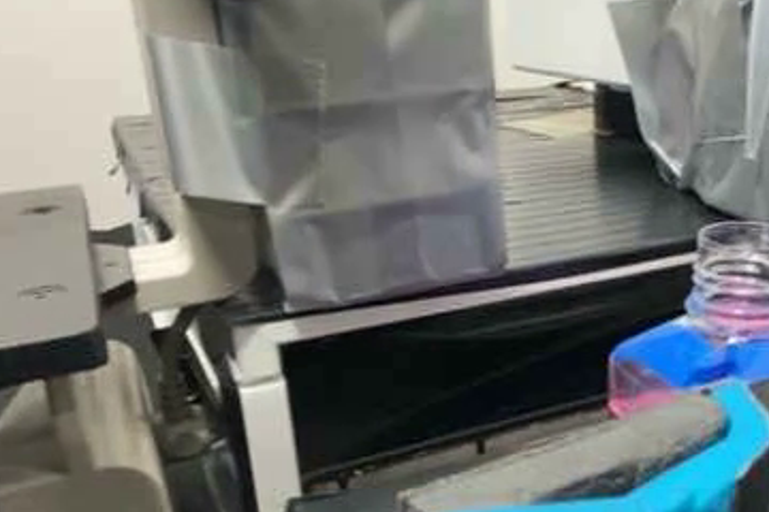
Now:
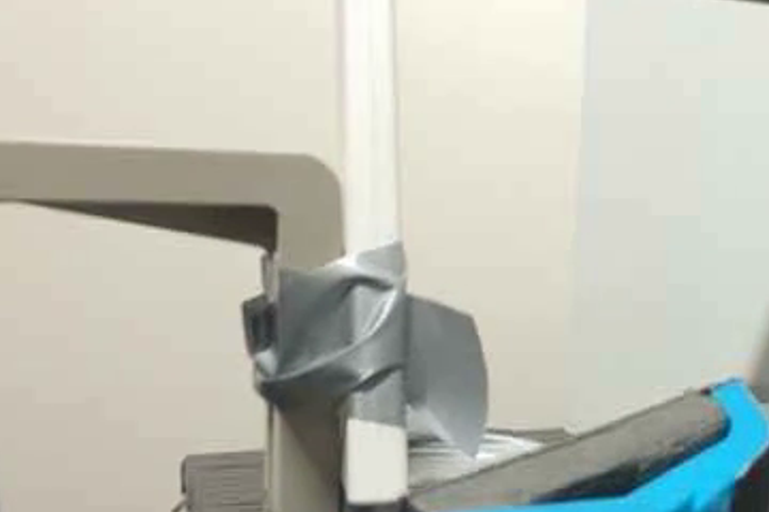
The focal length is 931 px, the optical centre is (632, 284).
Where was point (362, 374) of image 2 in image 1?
out of view
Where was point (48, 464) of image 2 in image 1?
out of view
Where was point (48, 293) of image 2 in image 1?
out of view
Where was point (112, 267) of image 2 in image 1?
out of view
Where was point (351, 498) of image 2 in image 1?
out of view
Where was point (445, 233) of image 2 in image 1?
out of view
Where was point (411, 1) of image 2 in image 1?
out of view
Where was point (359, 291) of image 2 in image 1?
out of view
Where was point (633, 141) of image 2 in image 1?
out of view
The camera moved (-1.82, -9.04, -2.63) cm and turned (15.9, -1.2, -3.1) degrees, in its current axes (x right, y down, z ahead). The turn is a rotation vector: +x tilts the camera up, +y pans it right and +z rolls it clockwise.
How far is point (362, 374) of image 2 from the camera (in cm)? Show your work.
In image 1: out of view, so can't triangulate
Estimated depth: about 32.7 cm
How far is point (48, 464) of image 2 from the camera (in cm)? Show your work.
In image 1: out of view, so can't triangulate
Estimated depth: about 87.3 cm
